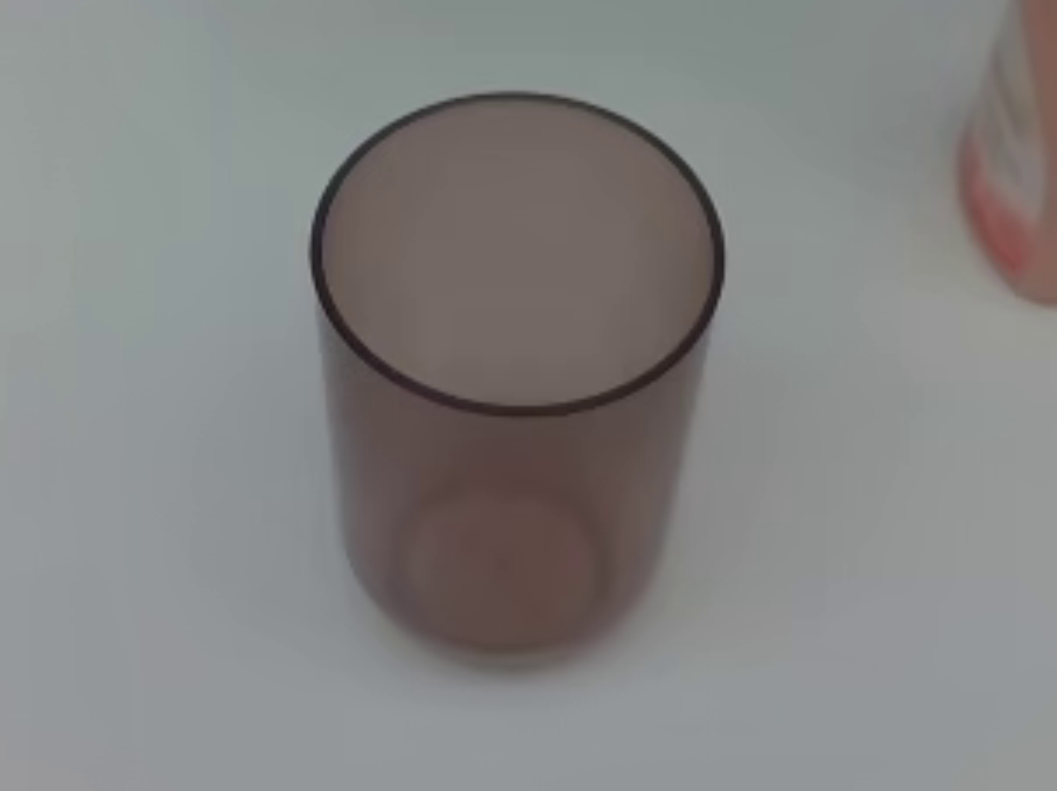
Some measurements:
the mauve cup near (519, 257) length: 4.2 inches
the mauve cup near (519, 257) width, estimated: 2.4 inches
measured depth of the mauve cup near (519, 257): 15.7 inches
